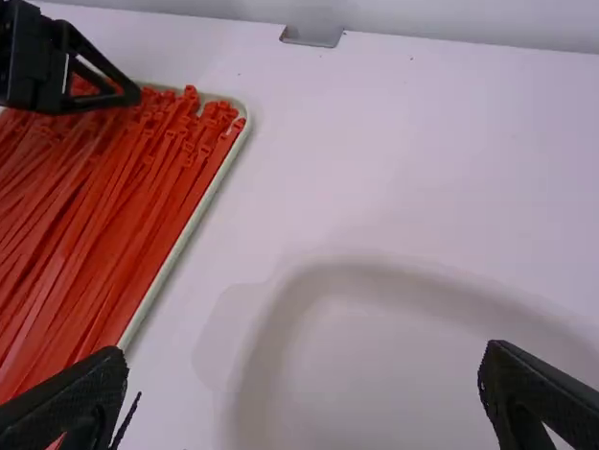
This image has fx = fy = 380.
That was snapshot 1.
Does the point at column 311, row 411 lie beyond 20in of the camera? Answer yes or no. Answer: no
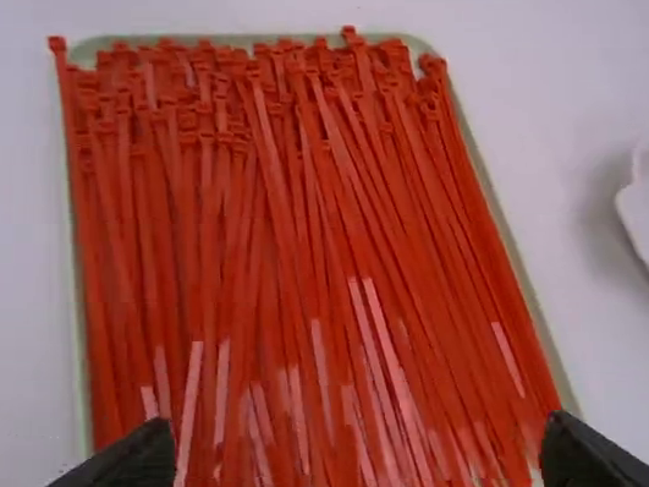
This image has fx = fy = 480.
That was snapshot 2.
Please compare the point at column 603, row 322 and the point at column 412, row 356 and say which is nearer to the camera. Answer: the point at column 412, row 356
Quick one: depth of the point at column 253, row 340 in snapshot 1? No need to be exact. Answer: 8in
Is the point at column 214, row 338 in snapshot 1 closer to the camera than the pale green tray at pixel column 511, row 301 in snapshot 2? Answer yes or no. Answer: yes
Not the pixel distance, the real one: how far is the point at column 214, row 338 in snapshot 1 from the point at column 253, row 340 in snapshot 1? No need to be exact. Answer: 1in
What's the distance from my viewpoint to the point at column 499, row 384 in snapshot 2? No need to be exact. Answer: 10in
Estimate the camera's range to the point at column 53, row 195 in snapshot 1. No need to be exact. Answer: 12in
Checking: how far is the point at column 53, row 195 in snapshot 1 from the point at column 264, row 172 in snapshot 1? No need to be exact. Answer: 7in
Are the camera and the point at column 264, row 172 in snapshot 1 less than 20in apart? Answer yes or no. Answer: yes
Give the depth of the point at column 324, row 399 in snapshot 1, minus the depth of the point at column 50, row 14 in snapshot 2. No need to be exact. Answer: -4in
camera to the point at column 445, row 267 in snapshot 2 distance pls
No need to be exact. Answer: 12in
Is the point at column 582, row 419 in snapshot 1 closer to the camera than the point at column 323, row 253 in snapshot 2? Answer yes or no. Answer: yes
